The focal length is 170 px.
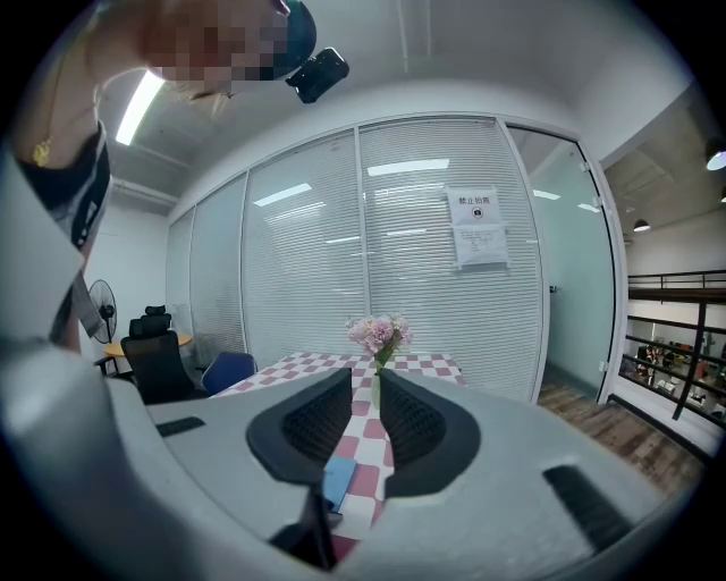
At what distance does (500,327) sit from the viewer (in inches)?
32.11

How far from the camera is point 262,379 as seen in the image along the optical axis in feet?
2.305

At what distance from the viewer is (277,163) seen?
3.922 feet

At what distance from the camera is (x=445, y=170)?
87.7cm

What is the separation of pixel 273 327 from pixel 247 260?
0.603 metres

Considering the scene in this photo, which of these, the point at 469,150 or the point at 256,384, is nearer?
the point at 256,384

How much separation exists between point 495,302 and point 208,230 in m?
2.613

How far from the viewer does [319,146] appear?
1.094 meters

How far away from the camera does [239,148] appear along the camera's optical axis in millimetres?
1332

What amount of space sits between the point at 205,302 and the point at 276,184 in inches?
55.58

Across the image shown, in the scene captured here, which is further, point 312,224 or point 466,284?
point 312,224

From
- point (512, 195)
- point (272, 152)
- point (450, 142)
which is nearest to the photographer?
point (512, 195)

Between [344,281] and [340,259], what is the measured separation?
0.470 ft

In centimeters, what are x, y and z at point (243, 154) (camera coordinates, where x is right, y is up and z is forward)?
(-127.3, 141.6, 130.4)

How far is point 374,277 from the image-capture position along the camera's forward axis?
996 millimetres

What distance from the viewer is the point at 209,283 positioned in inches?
55.59

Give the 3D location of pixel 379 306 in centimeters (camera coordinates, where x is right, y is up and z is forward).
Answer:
(9.1, -10.7, 99.2)
